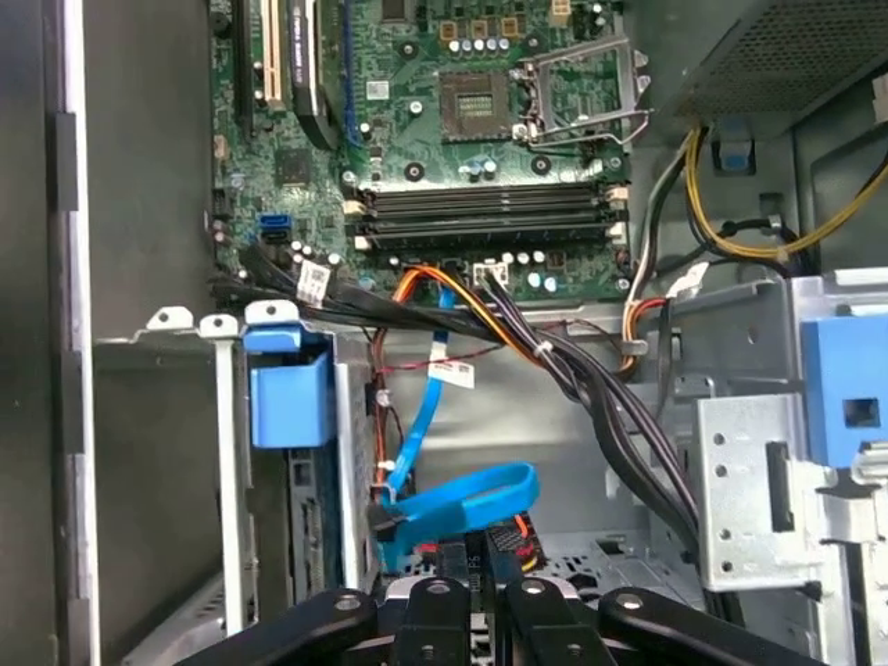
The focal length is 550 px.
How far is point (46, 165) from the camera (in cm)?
16.7
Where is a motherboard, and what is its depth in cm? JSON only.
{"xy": [451, 135], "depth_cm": 32.4}
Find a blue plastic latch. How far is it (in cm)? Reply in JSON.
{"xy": [842, 347], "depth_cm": 16.6}
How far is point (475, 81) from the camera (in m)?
0.33
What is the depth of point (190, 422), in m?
0.29
